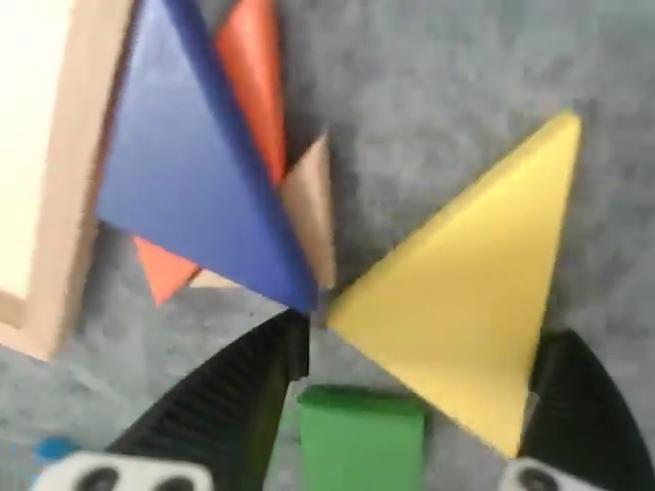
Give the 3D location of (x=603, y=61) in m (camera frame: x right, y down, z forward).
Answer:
(0.051, -0.032, 0.084)

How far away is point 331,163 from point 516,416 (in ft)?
0.269

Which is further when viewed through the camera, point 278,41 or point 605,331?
point 605,331

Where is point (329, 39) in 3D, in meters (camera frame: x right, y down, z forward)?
(0.001, -0.037, 0.086)

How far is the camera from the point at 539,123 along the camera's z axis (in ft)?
0.296

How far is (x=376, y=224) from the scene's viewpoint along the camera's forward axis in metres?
0.106

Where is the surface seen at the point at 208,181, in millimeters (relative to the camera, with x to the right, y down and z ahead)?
(-22, -11, 90)

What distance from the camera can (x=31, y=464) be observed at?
178mm

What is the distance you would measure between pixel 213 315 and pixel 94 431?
7.4cm

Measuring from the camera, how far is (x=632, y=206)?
9.7 cm

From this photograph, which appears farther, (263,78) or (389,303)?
(389,303)

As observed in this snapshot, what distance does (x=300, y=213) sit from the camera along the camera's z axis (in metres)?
0.101

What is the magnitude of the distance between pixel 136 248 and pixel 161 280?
0.038 feet

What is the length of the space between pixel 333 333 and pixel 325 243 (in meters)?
0.033

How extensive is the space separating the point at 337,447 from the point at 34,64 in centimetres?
12.2

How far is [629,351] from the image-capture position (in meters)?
0.117

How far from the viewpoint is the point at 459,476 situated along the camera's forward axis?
0.151 meters

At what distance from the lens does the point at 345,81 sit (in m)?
0.090

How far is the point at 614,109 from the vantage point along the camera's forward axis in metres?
0.088

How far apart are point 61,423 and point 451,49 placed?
16.8 cm
